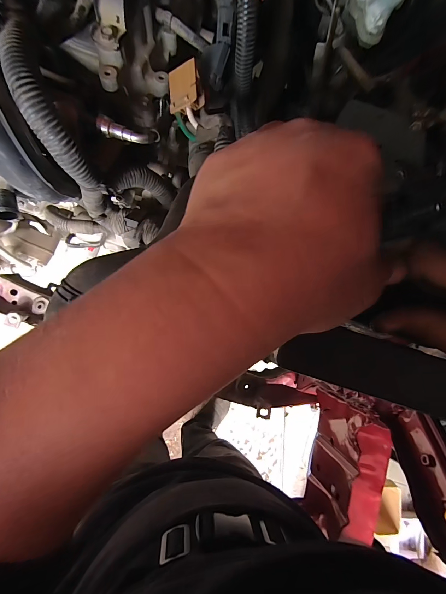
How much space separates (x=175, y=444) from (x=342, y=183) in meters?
1.392

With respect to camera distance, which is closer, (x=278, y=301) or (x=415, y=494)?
(x=278, y=301)

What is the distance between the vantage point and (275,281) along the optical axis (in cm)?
10.1

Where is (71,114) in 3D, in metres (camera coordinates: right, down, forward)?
(-0.123, -0.147, 0.223)

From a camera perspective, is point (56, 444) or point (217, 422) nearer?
point (56, 444)

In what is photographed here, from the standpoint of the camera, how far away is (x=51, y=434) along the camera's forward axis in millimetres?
91

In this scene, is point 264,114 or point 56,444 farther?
point 264,114

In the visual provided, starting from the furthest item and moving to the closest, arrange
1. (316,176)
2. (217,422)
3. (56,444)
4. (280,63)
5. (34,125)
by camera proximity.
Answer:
(217,422) > (280,63) > (34,125) > (316,176) > (56,444)

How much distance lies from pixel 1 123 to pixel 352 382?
0.330 meters

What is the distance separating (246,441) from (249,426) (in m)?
0.077

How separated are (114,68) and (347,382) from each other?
323 millimetres

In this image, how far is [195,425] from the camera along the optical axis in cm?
111.8

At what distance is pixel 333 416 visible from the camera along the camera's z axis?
47.8cm

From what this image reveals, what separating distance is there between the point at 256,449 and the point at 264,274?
142.4 cm

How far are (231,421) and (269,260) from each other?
4.473 feet

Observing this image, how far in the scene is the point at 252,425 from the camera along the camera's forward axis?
4.341 feet

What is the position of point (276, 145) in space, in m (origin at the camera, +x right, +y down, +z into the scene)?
(0.024, -0.070, 0.127)

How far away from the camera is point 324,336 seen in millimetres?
197

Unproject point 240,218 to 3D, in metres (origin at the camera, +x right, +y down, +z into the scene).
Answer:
(0.007, -0.032, 0.111)

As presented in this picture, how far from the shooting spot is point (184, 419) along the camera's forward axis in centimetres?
129.5

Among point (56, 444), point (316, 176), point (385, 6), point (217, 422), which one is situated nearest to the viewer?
point (56, 444)

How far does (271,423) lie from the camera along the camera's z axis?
4.401 feet

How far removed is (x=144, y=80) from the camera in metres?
0.279
